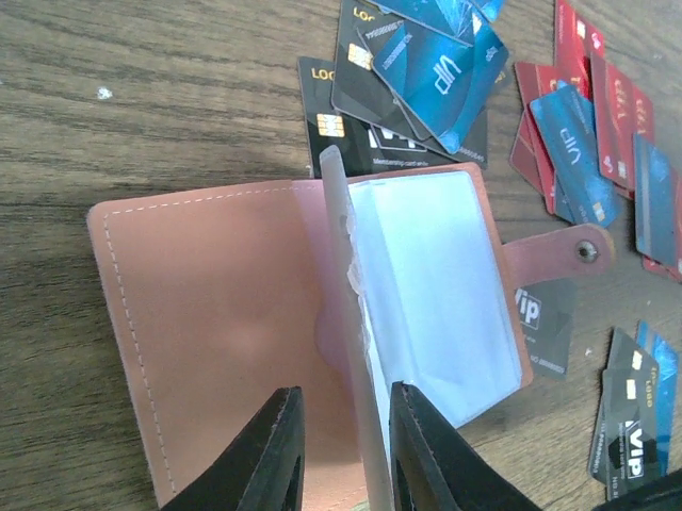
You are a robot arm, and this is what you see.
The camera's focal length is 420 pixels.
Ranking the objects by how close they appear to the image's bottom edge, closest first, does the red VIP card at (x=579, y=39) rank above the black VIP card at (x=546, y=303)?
no
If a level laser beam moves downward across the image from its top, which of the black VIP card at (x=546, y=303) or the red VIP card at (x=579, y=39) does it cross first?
the red VIP card
